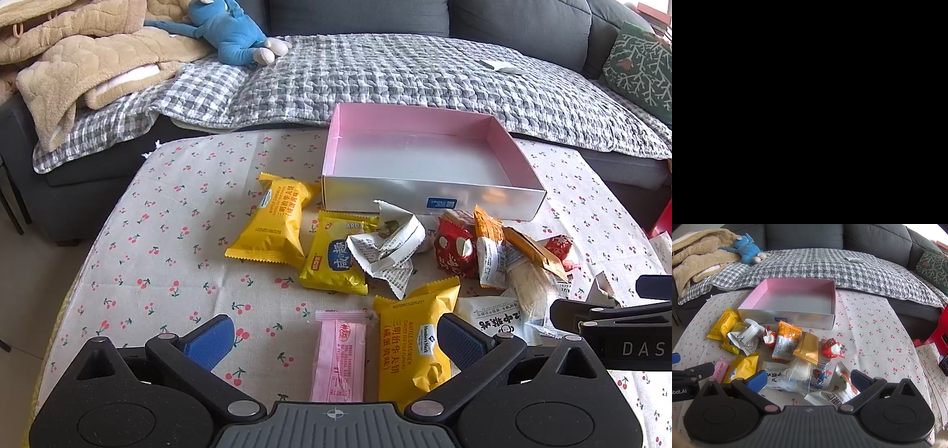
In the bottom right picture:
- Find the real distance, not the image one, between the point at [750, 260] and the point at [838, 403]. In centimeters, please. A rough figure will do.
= 82
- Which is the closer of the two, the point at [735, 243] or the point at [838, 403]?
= point at [838, 403]
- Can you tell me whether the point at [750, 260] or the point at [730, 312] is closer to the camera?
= point at [730, 312]
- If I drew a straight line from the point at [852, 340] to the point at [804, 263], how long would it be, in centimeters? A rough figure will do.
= 39
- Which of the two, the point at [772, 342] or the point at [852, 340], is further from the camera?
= point at [852, 340]
